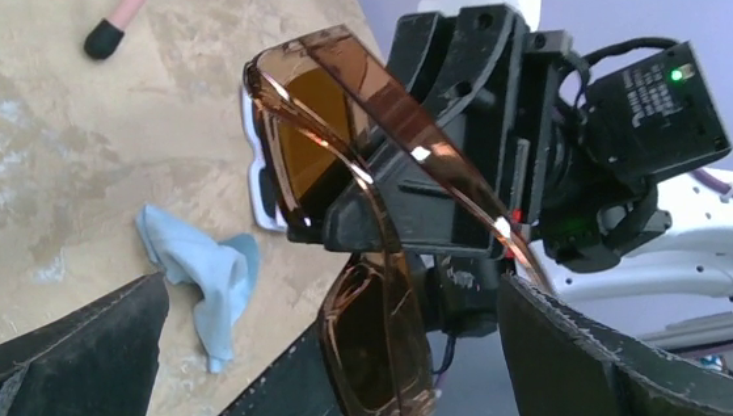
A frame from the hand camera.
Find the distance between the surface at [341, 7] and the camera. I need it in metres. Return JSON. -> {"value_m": 0.730}
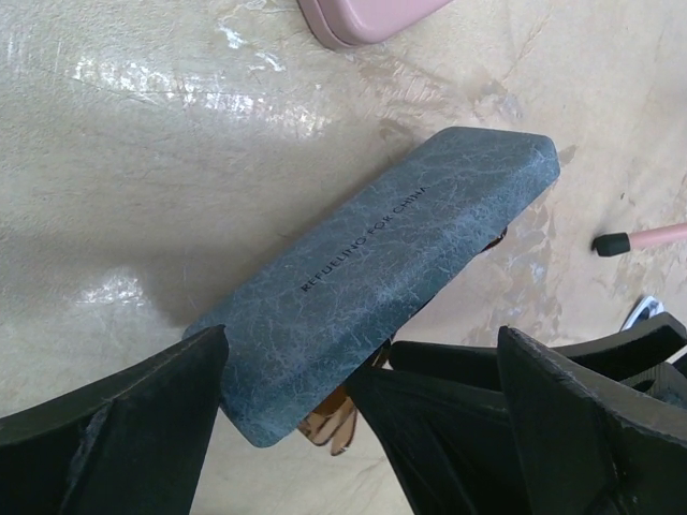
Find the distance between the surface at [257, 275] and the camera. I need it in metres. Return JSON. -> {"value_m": 0.180}
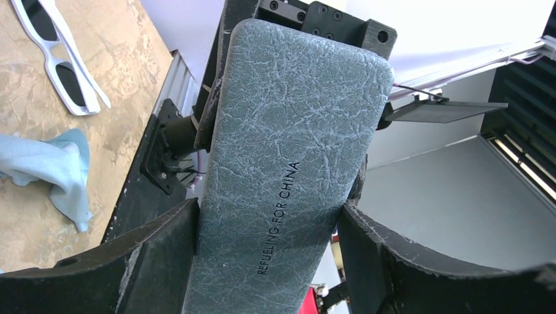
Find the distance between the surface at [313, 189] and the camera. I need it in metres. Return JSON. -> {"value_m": 0.131}
